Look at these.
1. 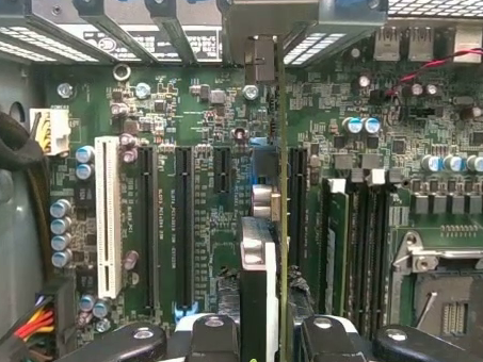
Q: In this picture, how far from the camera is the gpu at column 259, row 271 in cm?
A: 12.8 centimetres.
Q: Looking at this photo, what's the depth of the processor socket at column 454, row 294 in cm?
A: 24.6 centimetres.
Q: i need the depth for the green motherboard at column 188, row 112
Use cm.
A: 22.7 centimetres.
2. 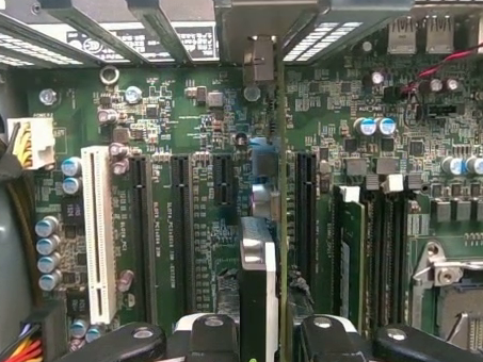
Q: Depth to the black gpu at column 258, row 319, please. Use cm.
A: 13.4 centimetres.
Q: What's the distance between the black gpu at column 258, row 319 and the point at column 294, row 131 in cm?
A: 10.4 centimetres.
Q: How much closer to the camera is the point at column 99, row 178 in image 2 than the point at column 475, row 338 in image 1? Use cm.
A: 5.2 centimetres.
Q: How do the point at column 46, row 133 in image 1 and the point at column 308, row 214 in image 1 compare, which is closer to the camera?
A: The point at column 46, row 133 in image 1.
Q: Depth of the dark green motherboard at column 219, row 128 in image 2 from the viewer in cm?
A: 20.8 centimetres.
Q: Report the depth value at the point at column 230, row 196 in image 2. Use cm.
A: 20.9 centimetres.
